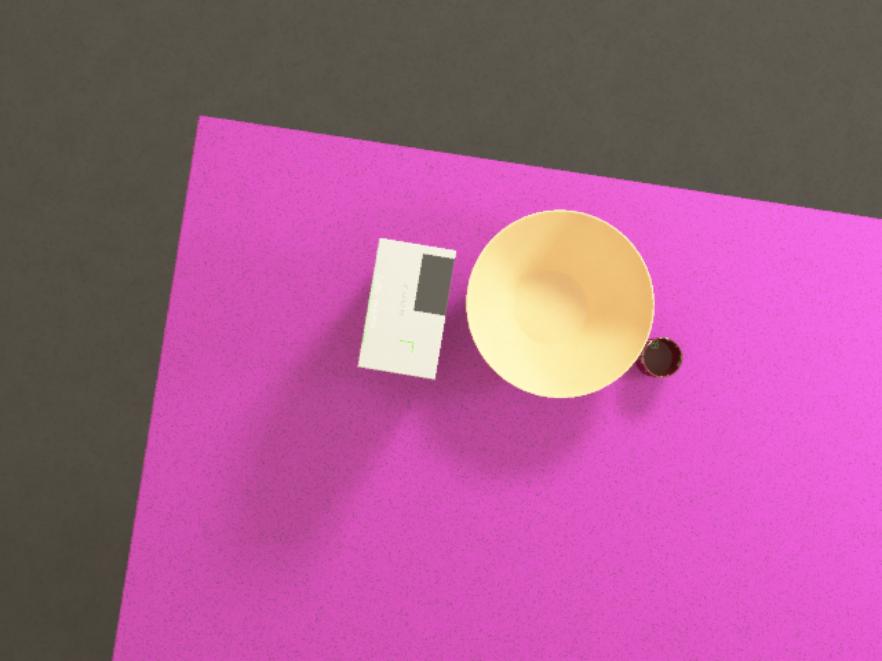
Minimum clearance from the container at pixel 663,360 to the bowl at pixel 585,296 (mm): 21
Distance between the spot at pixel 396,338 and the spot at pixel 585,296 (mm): 281
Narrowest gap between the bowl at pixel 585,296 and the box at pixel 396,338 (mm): 20
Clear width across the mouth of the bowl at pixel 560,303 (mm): 196
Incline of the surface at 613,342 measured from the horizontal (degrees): 52
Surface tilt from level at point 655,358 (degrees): 0
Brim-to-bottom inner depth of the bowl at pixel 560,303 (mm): 81
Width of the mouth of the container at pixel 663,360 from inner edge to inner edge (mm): 41
